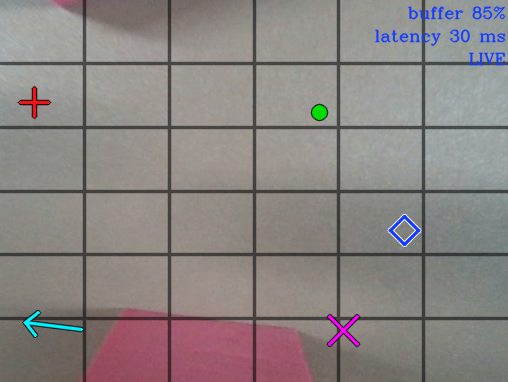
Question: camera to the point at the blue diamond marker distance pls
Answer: Roughly 17.8 centimetres

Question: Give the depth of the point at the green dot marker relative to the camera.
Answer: Roughly 17.2 centimetres

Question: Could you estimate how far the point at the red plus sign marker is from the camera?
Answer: Roughly 16.6 centimetres

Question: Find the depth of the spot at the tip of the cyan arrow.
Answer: Roughly 17.4 centimetres

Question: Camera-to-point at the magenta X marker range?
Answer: Roughly 18.1 centimetres

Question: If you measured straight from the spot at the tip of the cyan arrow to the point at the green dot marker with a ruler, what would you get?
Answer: Roughly 12.1 centimetres

